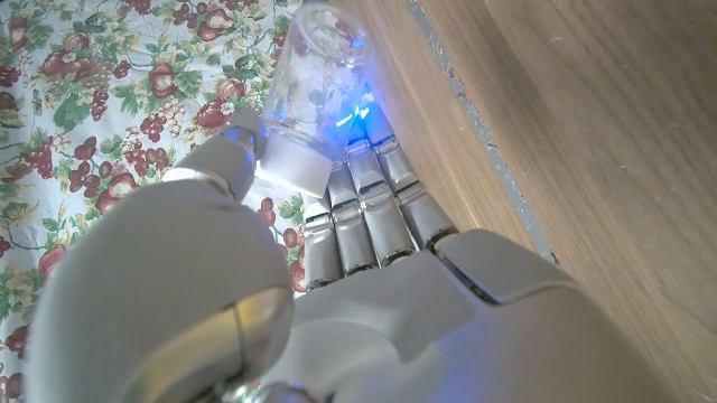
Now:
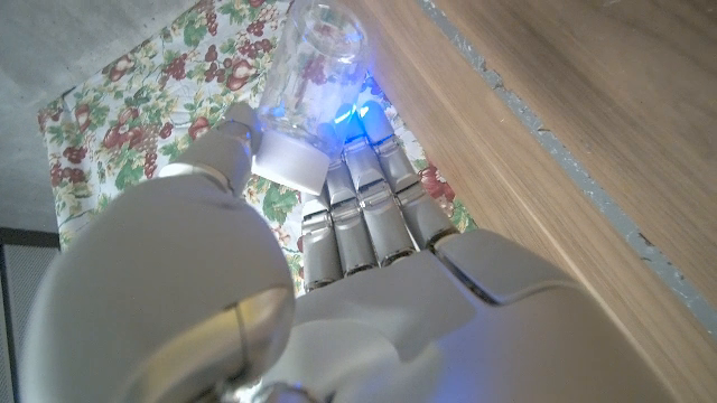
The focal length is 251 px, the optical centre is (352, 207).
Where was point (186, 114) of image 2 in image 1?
[147, 56]
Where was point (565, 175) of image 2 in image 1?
[504, 190]
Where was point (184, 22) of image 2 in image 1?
out of view
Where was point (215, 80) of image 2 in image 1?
[185, 24]
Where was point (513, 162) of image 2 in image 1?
[466, 171]
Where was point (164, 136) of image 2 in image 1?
[118, 75]
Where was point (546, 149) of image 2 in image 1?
[492, 164]
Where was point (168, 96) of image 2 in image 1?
[128, 31]
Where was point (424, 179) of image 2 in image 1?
hidden
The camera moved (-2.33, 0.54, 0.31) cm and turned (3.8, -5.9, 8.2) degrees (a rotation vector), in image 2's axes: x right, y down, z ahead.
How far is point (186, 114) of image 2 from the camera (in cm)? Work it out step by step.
Same point in image 1: (147, 56)
Lens distortion: small, but non-square pixels can throw off triangulation
Estimated depth ≈ 65.6 cm
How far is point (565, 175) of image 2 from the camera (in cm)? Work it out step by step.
Same point in image 1: (504, 190)
Lens distortion: small
Corrected for the turn = (504, 190) rotated by (-3.8, 5.9, -8.2) degrees = (538, 181)
Parallax in x = 538 - 565 = -27 px
Pixels from centre = 538 - 352 = 186 px
Depth = (focal length * move right - pixels from centre * move ahead) / parallax = (251 * (-2.33) - 186 * 0.31) / (-27) = (-584.83 - 57.66) / (-27) = -642.49 / (-27) = 23.8 cm
